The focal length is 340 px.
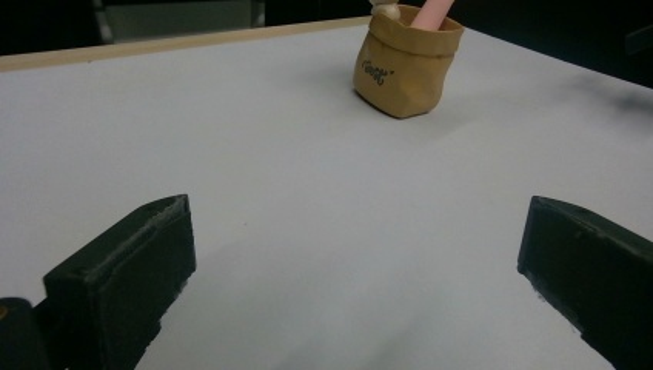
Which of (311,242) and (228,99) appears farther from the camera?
(228,99)

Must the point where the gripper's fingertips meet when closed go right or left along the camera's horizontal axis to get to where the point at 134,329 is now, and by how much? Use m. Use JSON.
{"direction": "left", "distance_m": 0.047}

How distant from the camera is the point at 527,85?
42.3 cm

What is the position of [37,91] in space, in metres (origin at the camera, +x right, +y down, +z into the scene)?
(-0.223, -0.072, 0.256)

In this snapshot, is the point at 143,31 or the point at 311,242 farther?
the point at 143,31

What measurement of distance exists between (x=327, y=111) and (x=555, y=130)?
0.235 m

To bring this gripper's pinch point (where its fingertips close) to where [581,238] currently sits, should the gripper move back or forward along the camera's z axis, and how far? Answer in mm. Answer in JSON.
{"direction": "back", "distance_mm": 44}

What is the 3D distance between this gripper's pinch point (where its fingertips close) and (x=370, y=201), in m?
0.103

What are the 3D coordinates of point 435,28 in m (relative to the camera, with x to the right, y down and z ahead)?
(0.091, -0.132, 0.280)

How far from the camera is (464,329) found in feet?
0.512

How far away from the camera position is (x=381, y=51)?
281 mm

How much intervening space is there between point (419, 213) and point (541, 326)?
8.5 centimetres

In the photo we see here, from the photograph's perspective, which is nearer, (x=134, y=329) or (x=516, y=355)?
(x=134, y=329)

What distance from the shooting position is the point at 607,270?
65 mm

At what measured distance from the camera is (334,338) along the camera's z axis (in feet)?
0.473

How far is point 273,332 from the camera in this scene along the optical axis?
143 mm

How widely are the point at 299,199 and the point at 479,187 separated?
13.4cm

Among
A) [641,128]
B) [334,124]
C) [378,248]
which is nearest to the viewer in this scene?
[378,248]

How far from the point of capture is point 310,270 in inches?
6.65

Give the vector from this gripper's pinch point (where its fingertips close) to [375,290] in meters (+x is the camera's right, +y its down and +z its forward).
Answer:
(0.014, 0.045, 0.051)

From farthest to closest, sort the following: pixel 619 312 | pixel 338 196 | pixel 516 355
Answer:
pixel 338 196, pixel 516 355, pixel 619 312

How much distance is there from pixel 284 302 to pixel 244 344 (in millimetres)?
25

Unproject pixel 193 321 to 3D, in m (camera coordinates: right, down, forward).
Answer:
(-0.056, 0.058, 0.141)

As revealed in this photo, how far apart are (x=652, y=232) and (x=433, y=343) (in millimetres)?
202

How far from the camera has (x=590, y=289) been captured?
2.69 inches

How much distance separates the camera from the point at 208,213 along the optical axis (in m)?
0.187

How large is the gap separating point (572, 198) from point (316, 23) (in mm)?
475
